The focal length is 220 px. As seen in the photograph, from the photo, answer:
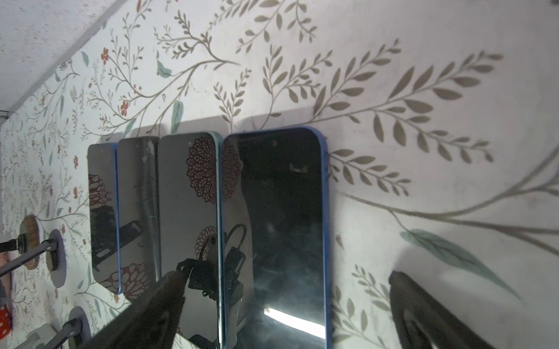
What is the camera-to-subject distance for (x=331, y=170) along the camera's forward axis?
4.41 inches

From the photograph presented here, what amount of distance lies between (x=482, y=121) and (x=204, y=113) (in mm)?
160

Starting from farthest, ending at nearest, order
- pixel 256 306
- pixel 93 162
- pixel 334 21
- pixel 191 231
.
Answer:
pixel 93 162 > pixel 191 231 > pixel 256 306 > pixel 334 21

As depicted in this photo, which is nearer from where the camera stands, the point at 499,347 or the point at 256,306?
the point at 499,347

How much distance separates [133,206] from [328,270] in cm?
18.7

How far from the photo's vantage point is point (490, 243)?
0.08 meters

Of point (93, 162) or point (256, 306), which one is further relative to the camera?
point (93, 162)

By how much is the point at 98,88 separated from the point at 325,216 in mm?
304

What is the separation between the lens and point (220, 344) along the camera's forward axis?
153 millimetres

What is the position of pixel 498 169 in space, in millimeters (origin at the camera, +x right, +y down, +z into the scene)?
(82, -2, 77)

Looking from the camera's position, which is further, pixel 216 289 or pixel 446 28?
pixel 216 289

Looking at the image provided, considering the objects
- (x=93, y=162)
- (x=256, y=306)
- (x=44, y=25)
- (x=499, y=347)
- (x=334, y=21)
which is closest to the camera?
(x=499, y=347)

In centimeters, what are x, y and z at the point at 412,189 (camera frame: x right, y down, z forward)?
(5.9, 0.6, 9.3)

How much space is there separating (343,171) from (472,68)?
6.4cm

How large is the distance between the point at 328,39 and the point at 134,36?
20.7 cm

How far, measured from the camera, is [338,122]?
0.11 meters

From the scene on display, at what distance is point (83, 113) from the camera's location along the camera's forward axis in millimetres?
284

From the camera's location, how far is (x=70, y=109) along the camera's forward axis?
1.015 feet

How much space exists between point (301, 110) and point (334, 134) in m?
0.02

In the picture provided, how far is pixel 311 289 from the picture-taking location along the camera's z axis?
0.11 m

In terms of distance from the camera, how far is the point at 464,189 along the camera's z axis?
0.08m

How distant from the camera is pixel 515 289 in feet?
0.25

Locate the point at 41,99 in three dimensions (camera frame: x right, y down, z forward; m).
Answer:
(-0.409, -0.121, 0.378)
